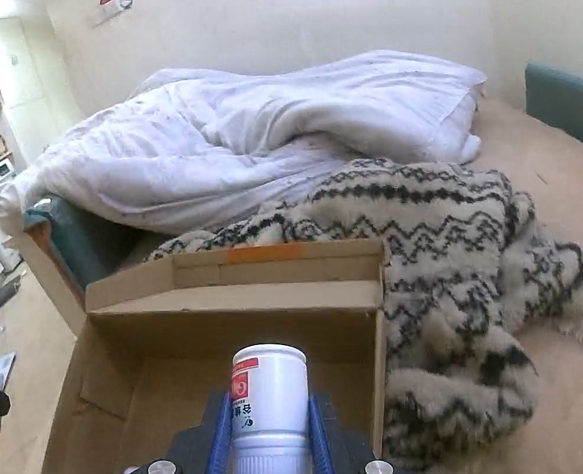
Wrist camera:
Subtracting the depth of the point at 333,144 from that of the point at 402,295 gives -36 cm.
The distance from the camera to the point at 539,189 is 68 cm.
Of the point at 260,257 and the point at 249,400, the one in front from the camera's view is the point at 249,400.
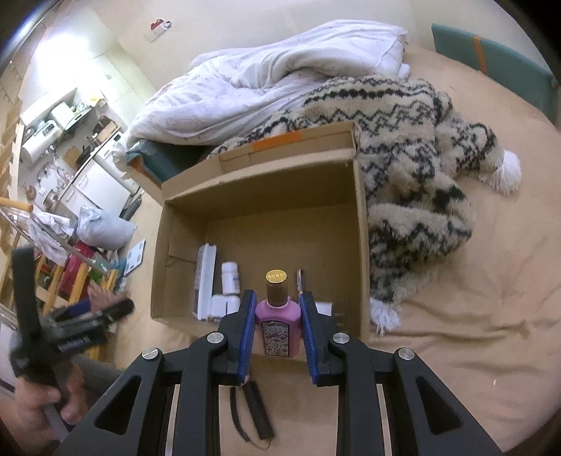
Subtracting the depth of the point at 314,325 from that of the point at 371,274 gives 16 cm.
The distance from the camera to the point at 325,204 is 29 cm.
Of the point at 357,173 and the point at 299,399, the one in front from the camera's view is the point at 357,173.
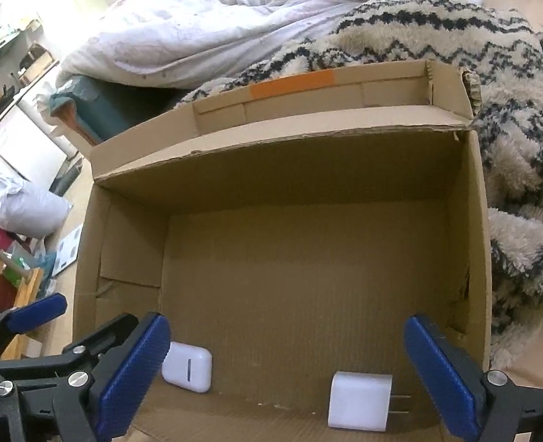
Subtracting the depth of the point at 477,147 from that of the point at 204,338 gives 15 cm.
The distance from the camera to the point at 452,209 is 17 cm.
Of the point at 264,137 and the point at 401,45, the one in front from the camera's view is the point at 264,137.
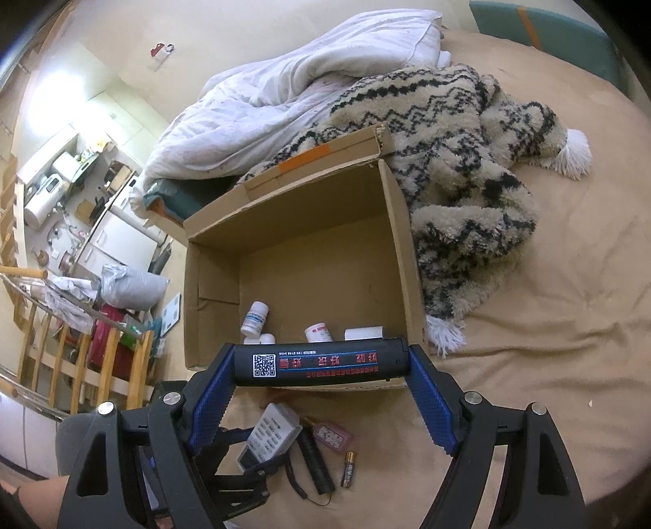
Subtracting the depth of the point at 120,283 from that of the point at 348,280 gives -115 cm.
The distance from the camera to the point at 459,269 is 24 cm.
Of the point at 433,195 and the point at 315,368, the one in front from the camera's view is the point at 315,368.
